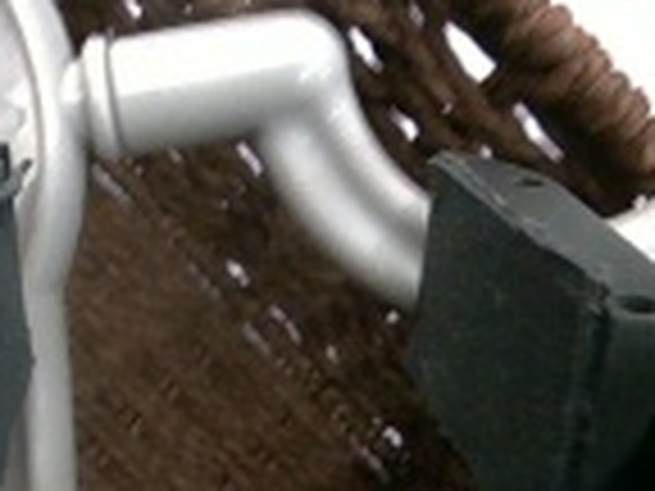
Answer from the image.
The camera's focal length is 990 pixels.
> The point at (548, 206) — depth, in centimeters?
Approximately 10.1 cm.
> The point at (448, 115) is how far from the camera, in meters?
Looks like 0.137 m.
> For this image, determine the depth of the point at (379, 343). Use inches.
About 7.6 in.
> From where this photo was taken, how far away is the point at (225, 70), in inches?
Roughly 4.1 in.
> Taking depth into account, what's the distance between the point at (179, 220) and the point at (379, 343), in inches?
~2.0 in
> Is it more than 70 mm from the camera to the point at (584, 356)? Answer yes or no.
yes
